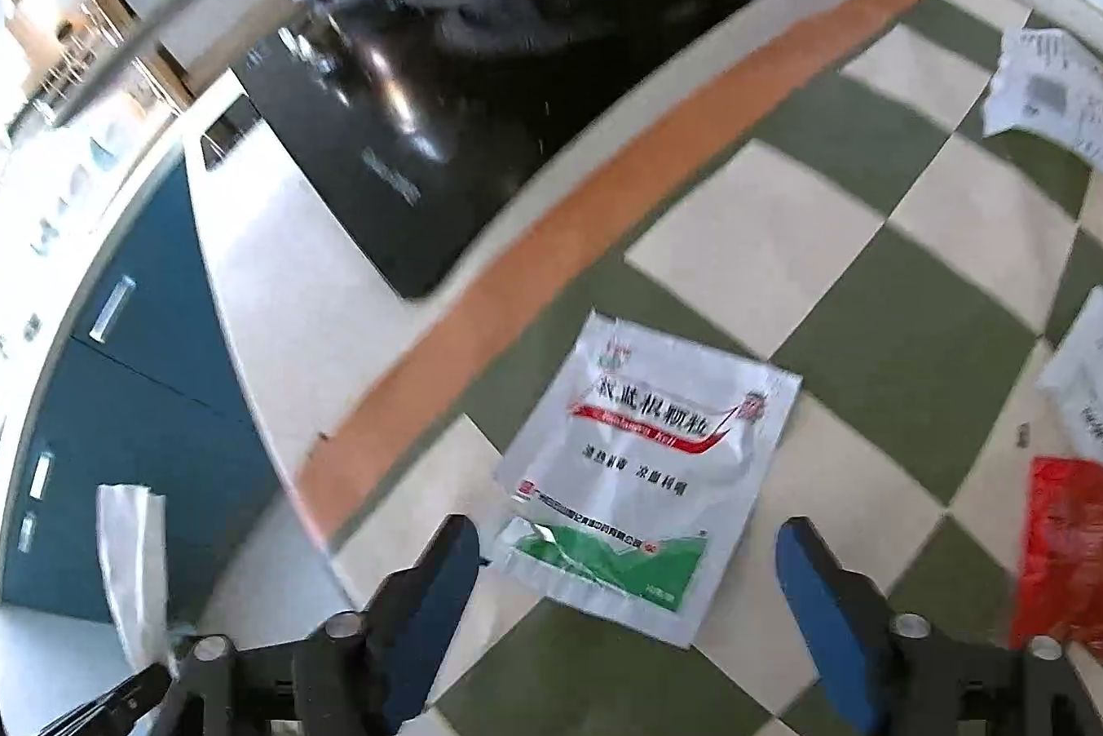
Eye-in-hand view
In this photo, the way the black stovetop must go, left or right, to reach the silver medicine sachet is right.
the depth move for the green-and-cream checkered cloth at pixel (x=875, y=343) to reach the black stovetop, relative to the camera, is farther
Compared with the green-and-cream checkered cloth at pixel (x=875, y=343), the silver medicine sachet sits to the left in the photo.
The vertical direction in the picture that takes the black stovetop to the silver medicine sachet is down.
In distance from the camera, the silver medicine sachet compared with the black stovetop is closer.
Looking at the image, the silver medicine sachet is positioned relative to the green-and-cream checkered cloth at pixel (x=875, y=343) in this vertical direction: down.
